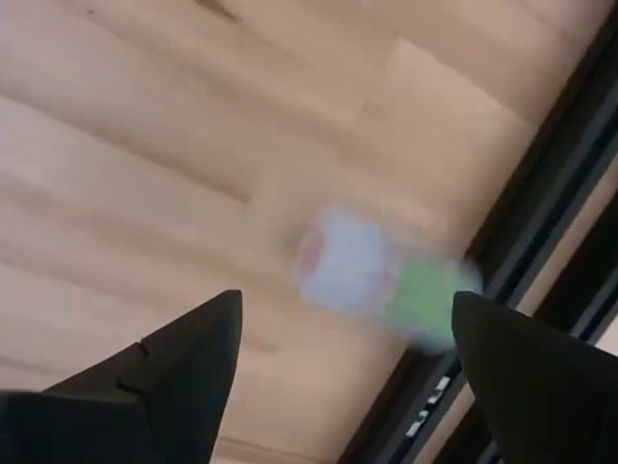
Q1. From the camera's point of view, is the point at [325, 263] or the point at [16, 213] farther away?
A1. The point at [325, 263]

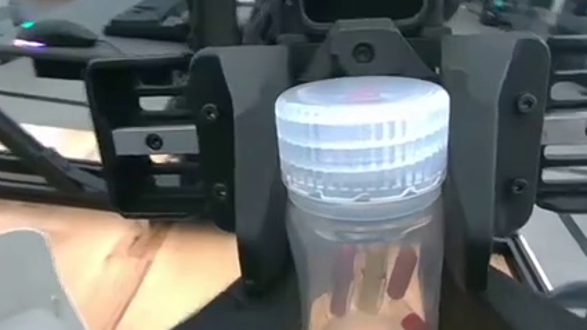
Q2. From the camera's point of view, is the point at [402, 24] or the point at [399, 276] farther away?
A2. The point at [402, 24]

